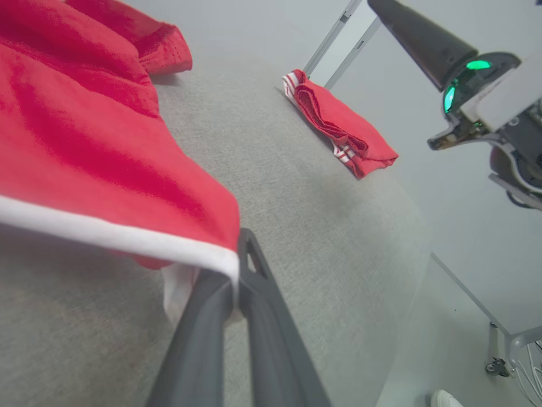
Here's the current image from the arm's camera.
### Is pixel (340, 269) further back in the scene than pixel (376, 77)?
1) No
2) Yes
1

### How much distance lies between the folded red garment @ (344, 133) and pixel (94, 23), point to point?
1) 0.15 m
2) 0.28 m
2

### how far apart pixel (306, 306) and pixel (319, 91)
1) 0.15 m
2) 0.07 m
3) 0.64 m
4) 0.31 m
4

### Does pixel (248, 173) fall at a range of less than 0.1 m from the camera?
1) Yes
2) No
2

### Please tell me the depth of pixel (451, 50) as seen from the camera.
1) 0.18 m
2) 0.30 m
1

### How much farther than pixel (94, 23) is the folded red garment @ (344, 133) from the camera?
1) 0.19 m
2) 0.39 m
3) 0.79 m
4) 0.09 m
1

